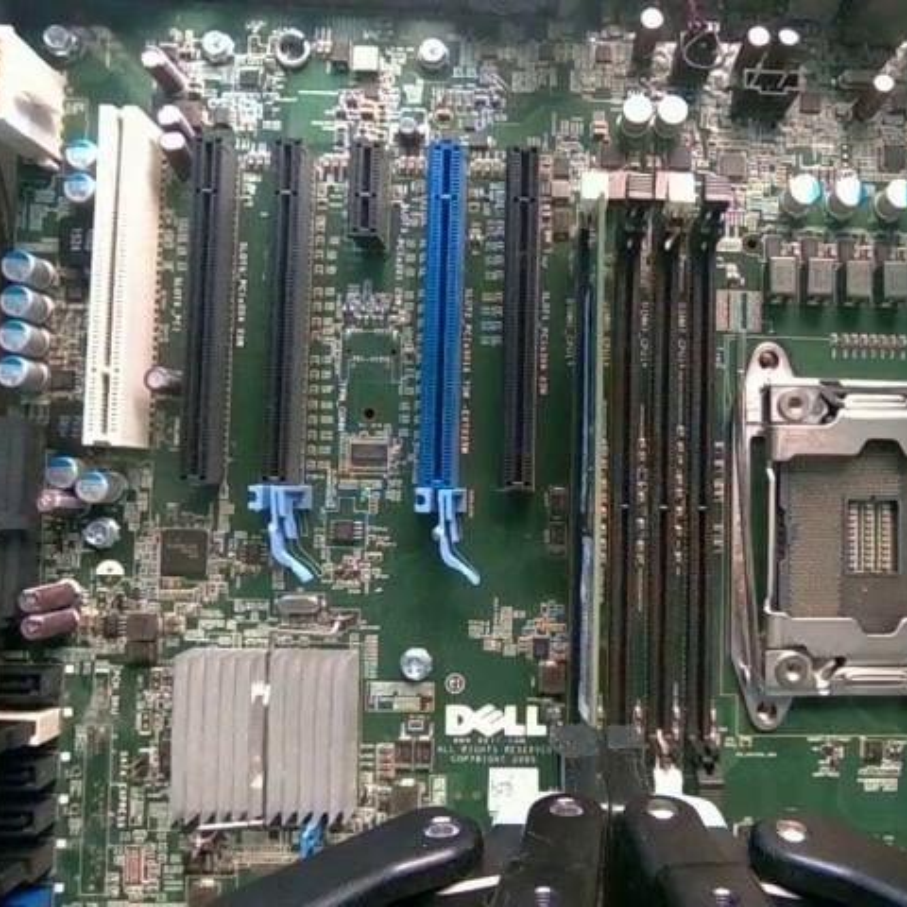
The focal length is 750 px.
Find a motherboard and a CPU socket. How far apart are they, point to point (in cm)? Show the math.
Motherboard: at (503, 392), depth ≈ 19.9 cm
CPU socket: at (870, 490), depth ≈ 20.1 cm
Gap across the image ≈ 10.2 cm
Depth gap = 20.1 − 19.9 = 0.2 cm
Distance = √(gap across the image² + depth gap²) = √(10.2² + 0.2²) = 10.2 cm
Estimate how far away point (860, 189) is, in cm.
20.0
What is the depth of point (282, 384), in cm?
19.1
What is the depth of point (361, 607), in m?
0.20
